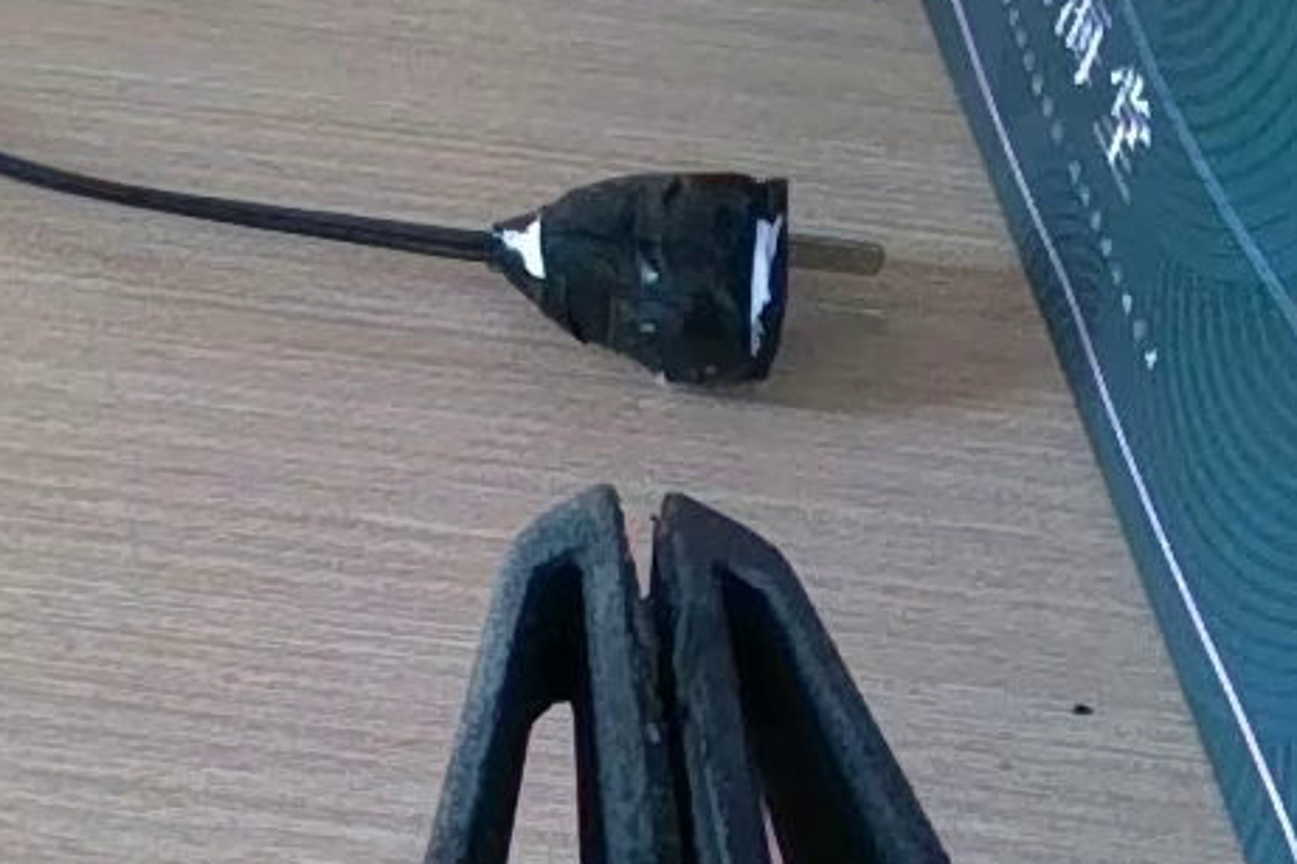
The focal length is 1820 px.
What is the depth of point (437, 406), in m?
0.281
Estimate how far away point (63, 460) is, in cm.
27.2
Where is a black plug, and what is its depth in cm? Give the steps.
Position in the image: (651, 254)
Edges: (510, 278), (786, 278)
Size in the image = 786 - 510 = 276 px
True size ≈ 4.1 cm
Distance = focal length · true size / size in the image = 1820 · 4.1 / 276 = 27.0 cm
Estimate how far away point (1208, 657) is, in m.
0.254
